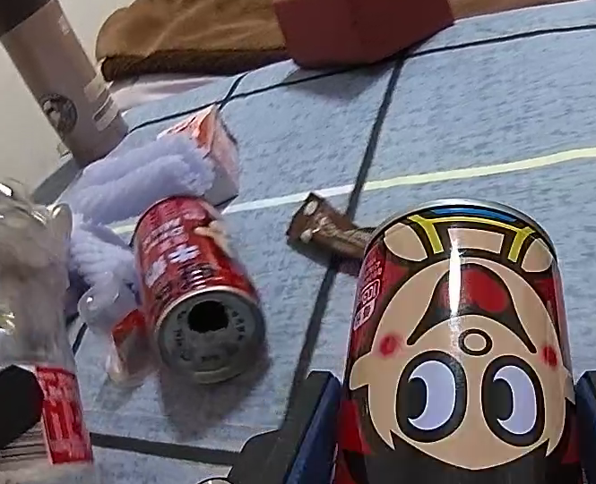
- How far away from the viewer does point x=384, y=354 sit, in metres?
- 0.100 m
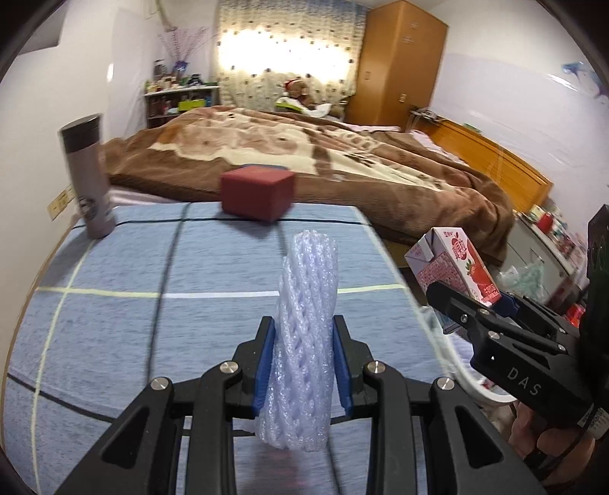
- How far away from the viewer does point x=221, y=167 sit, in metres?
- 0.620 m
